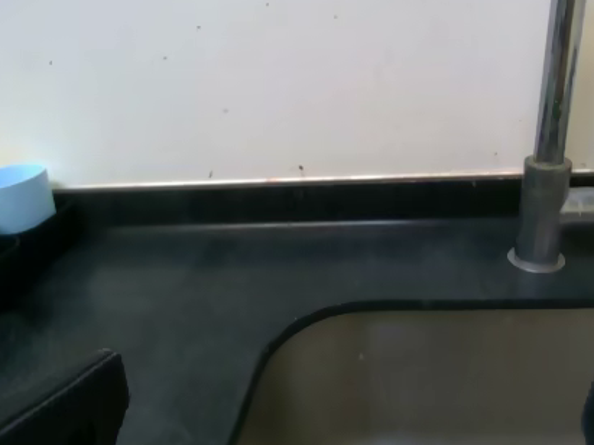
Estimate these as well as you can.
How far from the spot at (364, 120) is the faucet located at (560, 101)?
1) 191 mm
2) 112 mm
3) 66 mm
4) 325 mm
1

Length of the straight line joining the spot at (460, 211) and the spot at (237, 187)?
1) 236 mm
2) 423 mm
1

how far is the spot at (255, 172) from the spot at (52, 58) in real life
1) 231 mm
2) 134 mm
3) 77 mm
4) 45 mm
1

depth of the faucet located at (560, 101)
1) 338 mm
2) 209 mm
3) 546 mm
4) 129 mm
1

